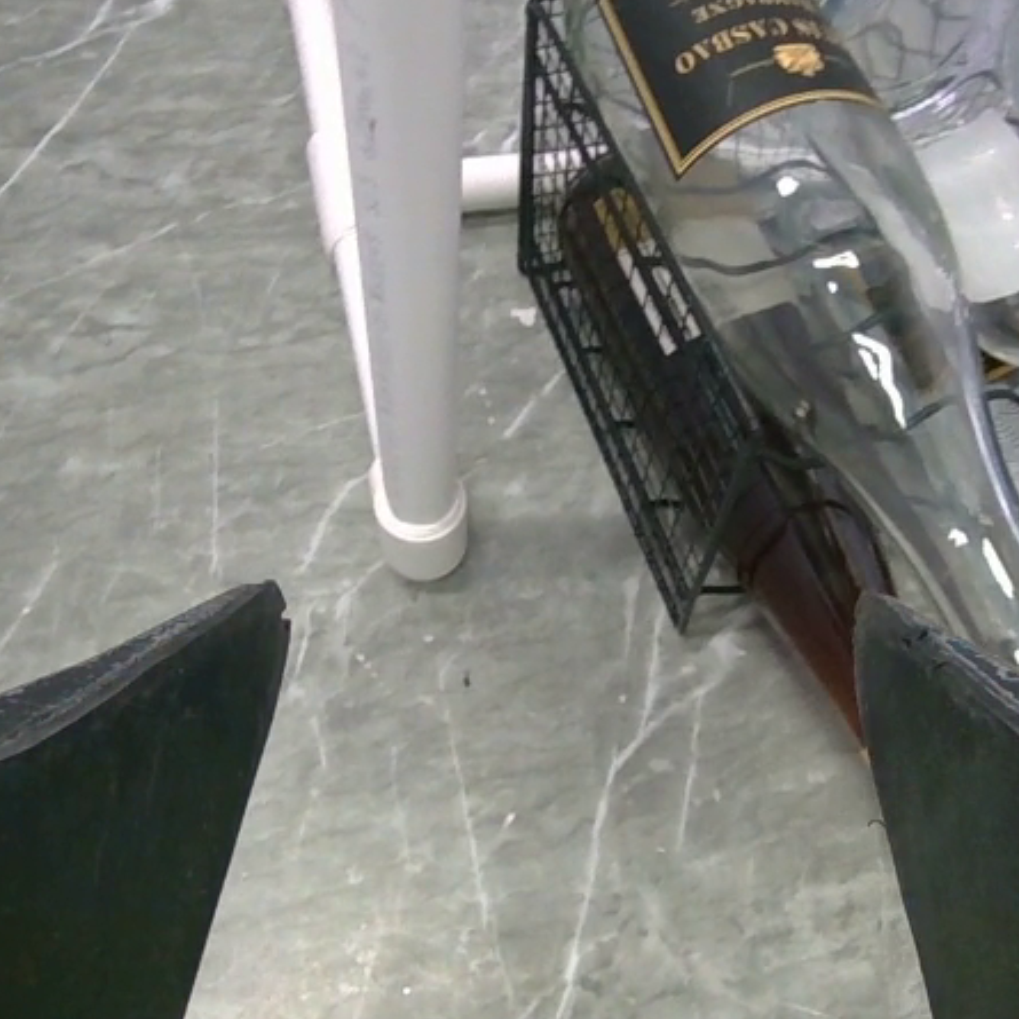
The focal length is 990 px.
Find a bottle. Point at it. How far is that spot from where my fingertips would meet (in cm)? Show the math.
Where the fingertips would meet: pixel (565, 612), depth ≈ 14.9 cm
Bottle: pixel (754, 133), depth ≈ 28.0 cm
Forward = object depth − fingertip depth = 28.0 − 14.9 = 13.1 cm
Right of the fingertips ≈ 4.8 cm
Down from the fingertips ≈ -12.0 cm
Total distance = √(forward² + right² + down²) = √(13.1² + 4.8² + (-12.0)²) = 18.4 cm
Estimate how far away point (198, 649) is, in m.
0.117
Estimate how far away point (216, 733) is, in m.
0.123
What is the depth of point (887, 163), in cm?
28.2
